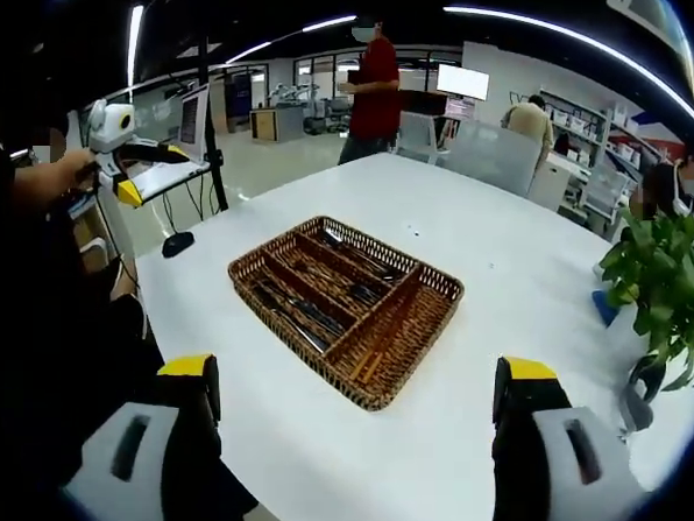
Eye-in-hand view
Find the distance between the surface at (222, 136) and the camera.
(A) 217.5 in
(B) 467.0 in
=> (A)
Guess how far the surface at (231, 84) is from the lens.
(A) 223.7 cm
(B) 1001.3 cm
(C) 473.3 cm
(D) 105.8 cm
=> (C)
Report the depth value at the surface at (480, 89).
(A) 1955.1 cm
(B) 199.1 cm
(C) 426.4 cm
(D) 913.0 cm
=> (B)
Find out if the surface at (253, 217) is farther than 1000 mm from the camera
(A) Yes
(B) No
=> (B)
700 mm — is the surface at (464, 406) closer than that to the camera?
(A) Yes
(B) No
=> (A)
